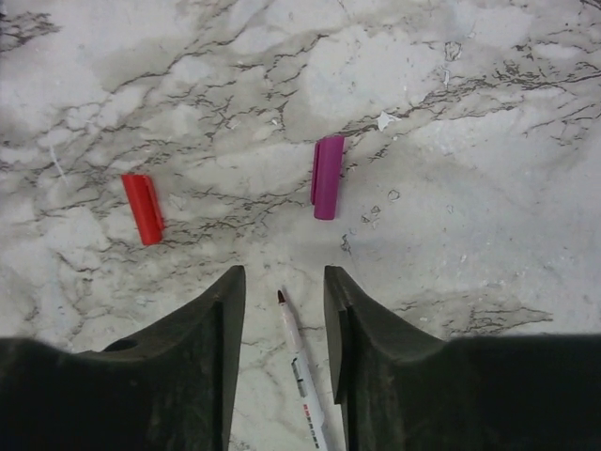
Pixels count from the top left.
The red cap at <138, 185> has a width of 1.4 cm.
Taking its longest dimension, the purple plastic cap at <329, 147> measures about 4.1 cm.
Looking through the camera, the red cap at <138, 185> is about 20.5 cm away.
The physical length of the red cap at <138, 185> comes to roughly 3.9 cm.
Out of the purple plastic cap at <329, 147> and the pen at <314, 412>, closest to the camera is the purple plastic cap.
